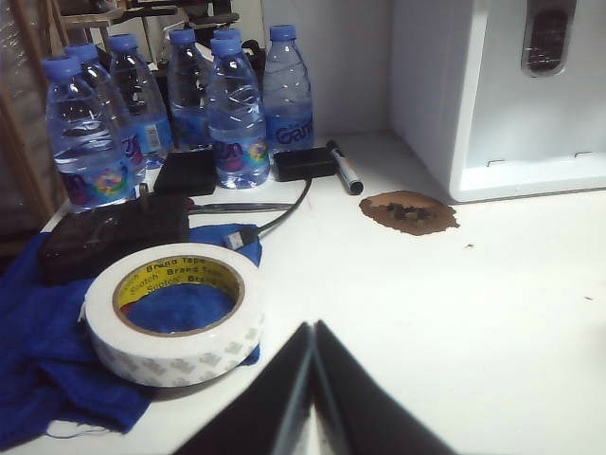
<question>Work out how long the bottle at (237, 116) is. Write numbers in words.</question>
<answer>eighteen centimetres</answer>
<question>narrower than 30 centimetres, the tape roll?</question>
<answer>yes</answer>
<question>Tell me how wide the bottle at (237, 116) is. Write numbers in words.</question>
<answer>seven centimetres</answer>
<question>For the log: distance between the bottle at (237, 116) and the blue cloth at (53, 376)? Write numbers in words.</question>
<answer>thirty-three centimetres</answer>
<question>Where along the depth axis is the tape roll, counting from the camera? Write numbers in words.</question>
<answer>twenty-seven centimetres</answer>
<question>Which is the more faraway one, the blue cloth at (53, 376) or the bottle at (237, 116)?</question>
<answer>the bottle</answer>
